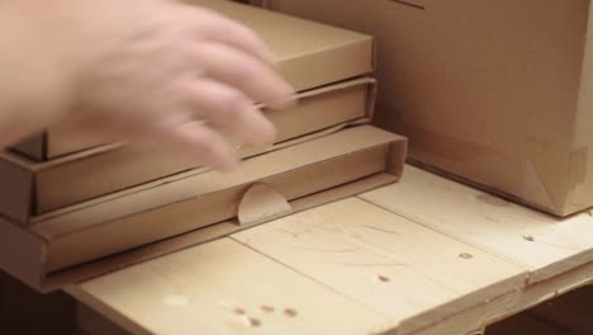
Query: How far from the box side panel seen at (203,235) is the cardboard flap seen at (262,204)?
Result: 0.07 m
Query: Is the box side panel seen at (203,235) nearer than 2 m to the camera or not?
Result: Yes
Query: Can you tell me whether the cardboard flap seen at (262,204) or the point at (44,38) is closer to the camera?
Result: The point at (44,38)
Query: Now find how far the point at (539,144) is from the point at (44,38).
Result: 0.51 m
Query: Tell me the distance from the camera to the point at (138,136).
Result: 1.21 m
